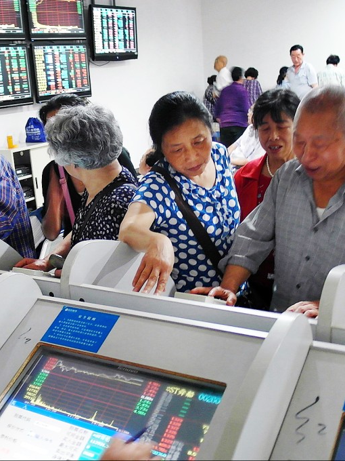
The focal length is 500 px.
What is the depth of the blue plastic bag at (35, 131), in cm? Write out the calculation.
Edge pixels: (35, 117), (35, 142)
Actual span ≈ 28.8 cm
Apparent span = 142 − 117 = 25 px
Depth = focal length × actual span ÷ apparent span = 500 × 28.8 ÷ 25 = 576.0 cm
